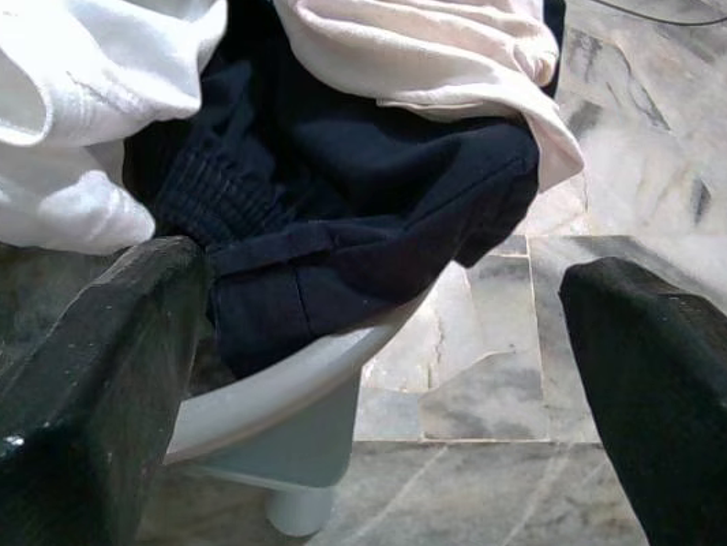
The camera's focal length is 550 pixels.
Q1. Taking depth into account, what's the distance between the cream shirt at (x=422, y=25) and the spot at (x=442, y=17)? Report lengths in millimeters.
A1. 9

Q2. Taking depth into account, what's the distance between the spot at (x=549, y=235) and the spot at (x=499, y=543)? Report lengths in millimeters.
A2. 519

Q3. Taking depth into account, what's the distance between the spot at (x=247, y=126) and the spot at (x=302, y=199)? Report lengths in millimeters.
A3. 41

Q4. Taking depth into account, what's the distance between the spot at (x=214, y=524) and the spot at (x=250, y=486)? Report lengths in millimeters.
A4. 61

